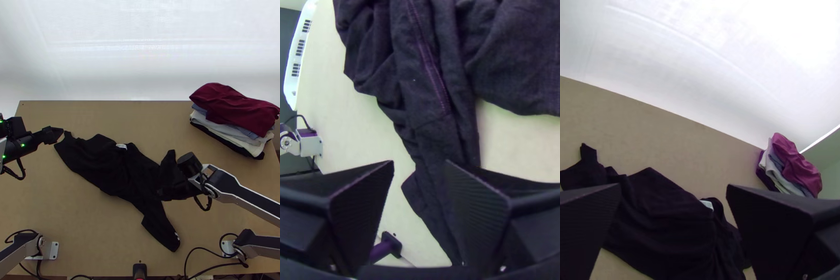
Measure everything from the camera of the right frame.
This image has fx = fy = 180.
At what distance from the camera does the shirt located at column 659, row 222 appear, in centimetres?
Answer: Depth: 30.1 cm.
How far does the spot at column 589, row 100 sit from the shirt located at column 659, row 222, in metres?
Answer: Estimated: 0.332 m.
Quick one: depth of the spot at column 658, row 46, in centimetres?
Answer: 41.2 cm, roughly.
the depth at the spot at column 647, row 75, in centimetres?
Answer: It's roughly 47.6 cm from the lens.
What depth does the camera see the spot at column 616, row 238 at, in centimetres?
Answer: It's about 25.9 cm away.
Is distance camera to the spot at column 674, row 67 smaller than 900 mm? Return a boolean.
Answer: True
